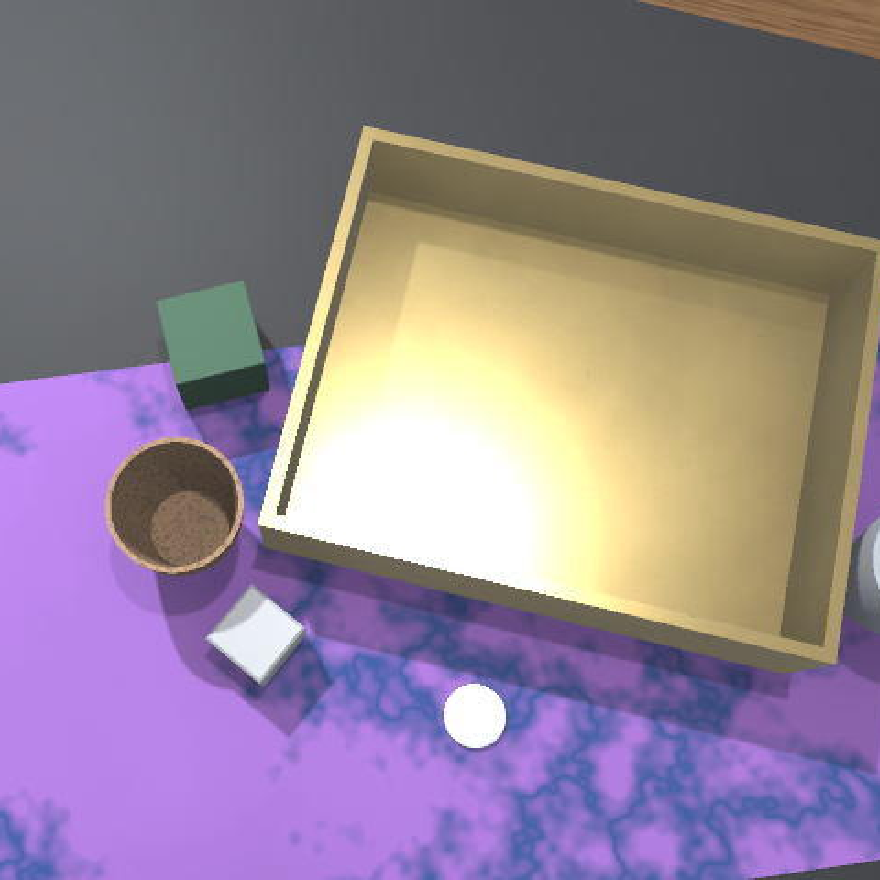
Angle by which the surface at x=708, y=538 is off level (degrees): 0 deg
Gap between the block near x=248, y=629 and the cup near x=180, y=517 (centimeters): 1.4 cm
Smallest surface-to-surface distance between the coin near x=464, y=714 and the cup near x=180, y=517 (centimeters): 9.7 cm
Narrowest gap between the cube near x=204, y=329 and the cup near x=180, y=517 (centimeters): 2.5 cm
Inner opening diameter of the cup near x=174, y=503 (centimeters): 4.4 cm
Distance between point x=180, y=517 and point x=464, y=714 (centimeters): 12.8 cm
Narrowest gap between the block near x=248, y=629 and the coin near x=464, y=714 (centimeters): 5.7 cm
